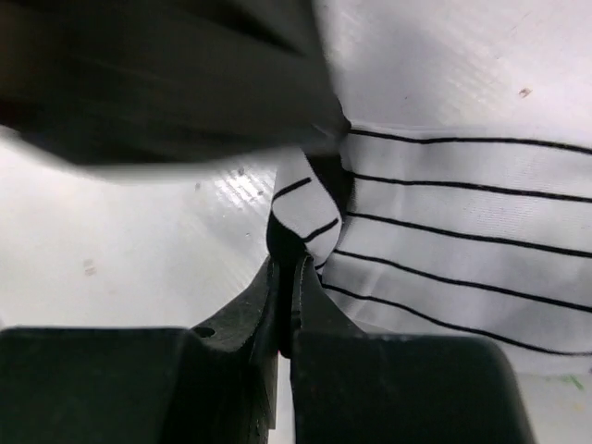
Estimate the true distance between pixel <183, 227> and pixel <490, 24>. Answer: I get 6.2 in.
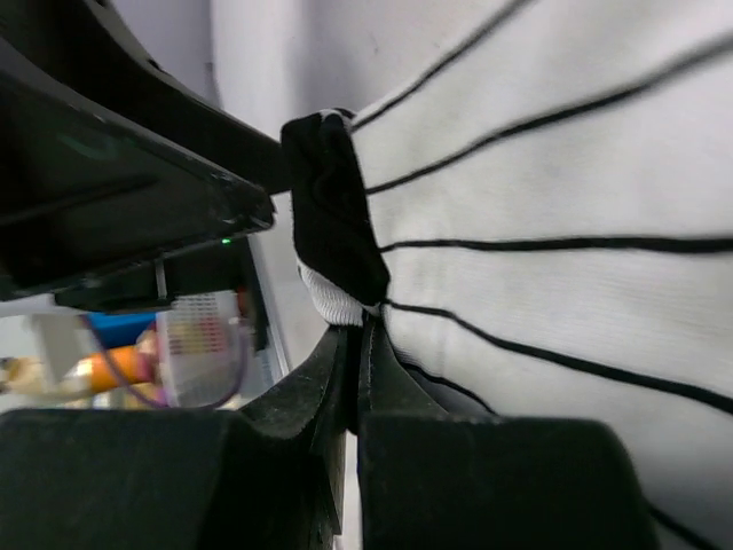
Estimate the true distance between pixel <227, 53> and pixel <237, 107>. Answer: I get 2.4 in.
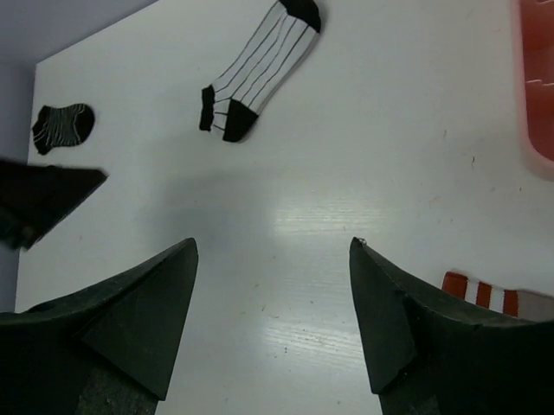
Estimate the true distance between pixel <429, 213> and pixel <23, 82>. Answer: I get 35.7 in.
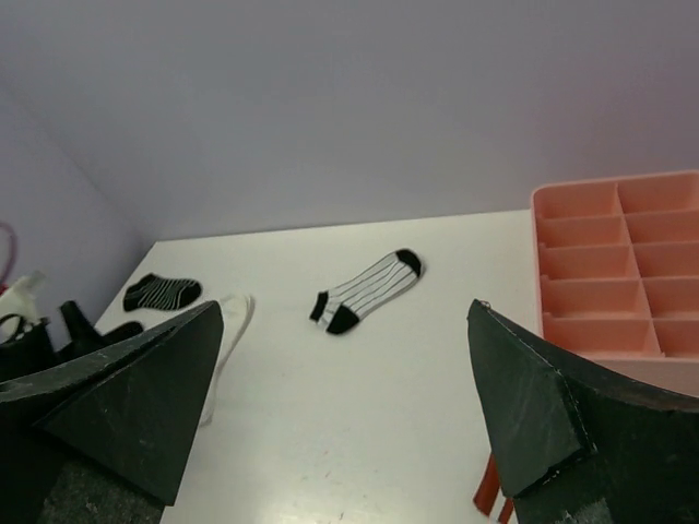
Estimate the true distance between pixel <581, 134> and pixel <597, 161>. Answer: I get 2.2 in.
